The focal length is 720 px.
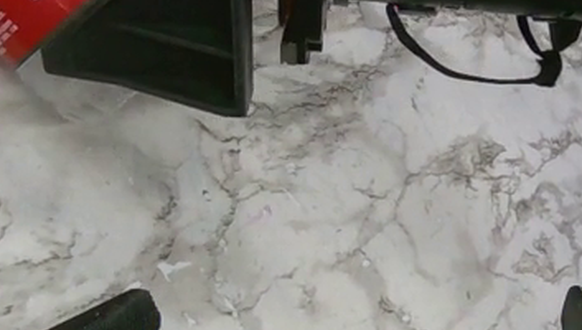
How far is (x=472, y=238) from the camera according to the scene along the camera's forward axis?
1.655ft

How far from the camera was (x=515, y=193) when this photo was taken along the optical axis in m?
0.559

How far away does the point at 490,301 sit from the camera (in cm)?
49.9

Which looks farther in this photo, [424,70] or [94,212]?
[424,70]

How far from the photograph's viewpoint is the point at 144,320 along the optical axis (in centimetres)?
14.6

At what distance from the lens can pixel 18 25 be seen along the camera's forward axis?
0.927ft

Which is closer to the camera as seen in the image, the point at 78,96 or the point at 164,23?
the point at 164,23

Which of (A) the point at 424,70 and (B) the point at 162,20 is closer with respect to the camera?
(B) the point at 162,20

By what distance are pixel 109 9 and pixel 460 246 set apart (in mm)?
313

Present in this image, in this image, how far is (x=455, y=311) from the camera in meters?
0.470

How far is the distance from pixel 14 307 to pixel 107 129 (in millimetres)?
92

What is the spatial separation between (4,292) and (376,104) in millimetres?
262

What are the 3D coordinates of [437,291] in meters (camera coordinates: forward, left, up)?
(0.463, -0.098, -0.084)

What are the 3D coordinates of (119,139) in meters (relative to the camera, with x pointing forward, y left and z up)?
(0.348, 0.078, 0.011)

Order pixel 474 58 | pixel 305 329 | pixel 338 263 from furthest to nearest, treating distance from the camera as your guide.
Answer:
pixel 474 58
pixel 338 263
pixel 305 329

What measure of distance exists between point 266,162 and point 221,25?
0.504 ft

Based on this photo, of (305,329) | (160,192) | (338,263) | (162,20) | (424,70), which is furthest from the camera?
(424,70)

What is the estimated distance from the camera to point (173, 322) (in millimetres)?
338

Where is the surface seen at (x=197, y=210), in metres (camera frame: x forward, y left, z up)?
(0.364, 0.045, -0.023)

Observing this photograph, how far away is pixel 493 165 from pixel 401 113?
0.107 metres

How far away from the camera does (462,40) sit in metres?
0.567

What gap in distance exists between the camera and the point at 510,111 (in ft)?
1.927

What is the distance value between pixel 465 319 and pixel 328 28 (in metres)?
0.214
